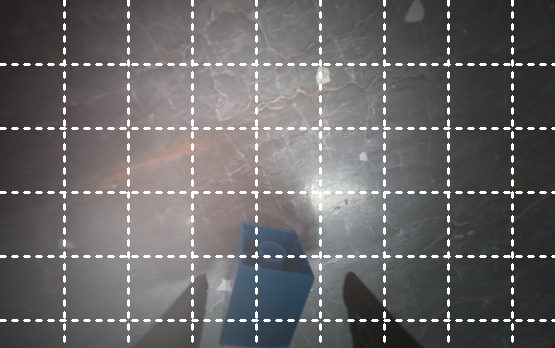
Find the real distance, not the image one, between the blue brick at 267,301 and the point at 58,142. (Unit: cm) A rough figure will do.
The distance is about 11 cm.
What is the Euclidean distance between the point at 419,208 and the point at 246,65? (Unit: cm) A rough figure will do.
That's roughly 12 cm.
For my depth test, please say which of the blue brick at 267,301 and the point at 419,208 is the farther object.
My answer is the point at 419,208.
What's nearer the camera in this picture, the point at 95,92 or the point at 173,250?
The closer one is the point at 95,92.
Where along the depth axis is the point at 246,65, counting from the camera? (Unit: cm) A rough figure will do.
8 cm or so.
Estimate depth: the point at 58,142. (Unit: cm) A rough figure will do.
The depth is 8 cm.
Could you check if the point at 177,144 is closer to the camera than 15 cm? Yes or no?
yes
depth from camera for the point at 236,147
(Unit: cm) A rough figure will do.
That's 9 cm.
